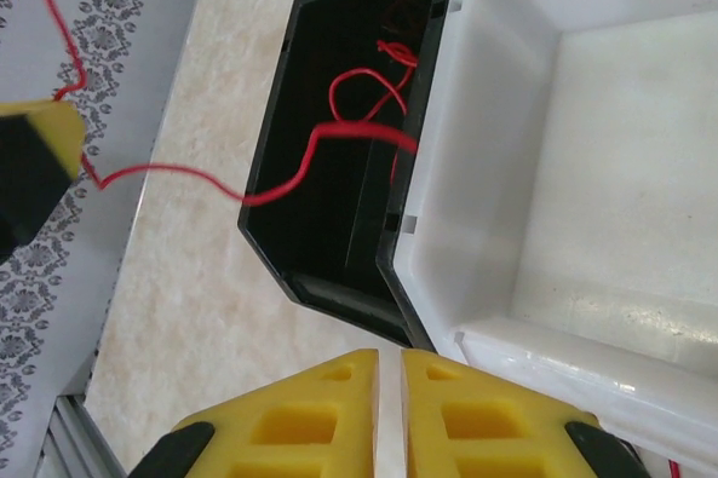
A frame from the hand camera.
Does the hand's line of travel pass the black bin @ <321, 266> at a distance of 0.05 metres or less? (Y/N)
N

Distance the end effector must still advance to draw level with the black bin @ <321, 266>? Report lengths in metres. No need to be exact.
0.18

how do i move the hand so it points straight at the white bin @ <630, 139>, left/right and up/down
Report lengths in metres. No need to be exact. Positive means right and down.
[0.11, 0.00]

